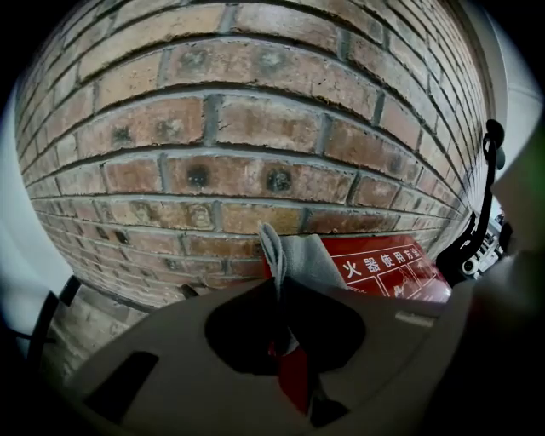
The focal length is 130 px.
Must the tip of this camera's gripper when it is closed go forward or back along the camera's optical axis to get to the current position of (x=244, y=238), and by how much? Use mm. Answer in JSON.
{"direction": "forward", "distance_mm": 80}

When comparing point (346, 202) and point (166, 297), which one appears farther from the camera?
point (166, 297)

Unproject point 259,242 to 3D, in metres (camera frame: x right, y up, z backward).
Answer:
(-0.025, -0.042, -0.198)

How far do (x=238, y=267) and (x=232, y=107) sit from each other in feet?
0.798

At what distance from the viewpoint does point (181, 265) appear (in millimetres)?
208

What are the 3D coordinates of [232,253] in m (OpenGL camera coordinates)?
(-0.071, -0.064, -0.205)

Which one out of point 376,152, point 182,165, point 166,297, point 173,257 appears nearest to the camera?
point 182,165

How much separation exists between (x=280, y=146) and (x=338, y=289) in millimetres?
137

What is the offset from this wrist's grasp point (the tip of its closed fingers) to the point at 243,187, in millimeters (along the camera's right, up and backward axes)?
(-46, 86, -36)

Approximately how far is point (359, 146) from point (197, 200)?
0.708ft

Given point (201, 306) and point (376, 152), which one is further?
point (376, 152)

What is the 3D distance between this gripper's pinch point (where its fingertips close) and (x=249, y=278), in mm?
180

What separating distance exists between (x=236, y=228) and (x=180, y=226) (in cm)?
8.4

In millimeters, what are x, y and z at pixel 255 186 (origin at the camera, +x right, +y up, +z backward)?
(-23, 35, -148)

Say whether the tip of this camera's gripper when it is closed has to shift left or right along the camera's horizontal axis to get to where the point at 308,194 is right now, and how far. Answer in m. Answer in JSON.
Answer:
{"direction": "right", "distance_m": 0.036}

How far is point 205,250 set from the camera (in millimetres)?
194

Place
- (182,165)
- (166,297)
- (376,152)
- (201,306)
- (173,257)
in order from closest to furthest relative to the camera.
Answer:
(201,306) < (182,165) < (376,152) < (173,257) < (166,297)

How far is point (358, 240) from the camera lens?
18.3 cm

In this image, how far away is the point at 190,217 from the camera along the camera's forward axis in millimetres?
156

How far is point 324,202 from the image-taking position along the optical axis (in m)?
0.174

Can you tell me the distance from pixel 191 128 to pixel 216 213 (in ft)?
0.339

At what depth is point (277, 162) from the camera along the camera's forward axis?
13.5 centimetres

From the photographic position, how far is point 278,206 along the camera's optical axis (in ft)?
0.549

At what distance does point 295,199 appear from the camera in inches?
6.51

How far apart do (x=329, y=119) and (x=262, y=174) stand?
0.098 m

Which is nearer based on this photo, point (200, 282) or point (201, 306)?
point (201, 306)

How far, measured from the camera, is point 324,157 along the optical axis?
0.139 meters
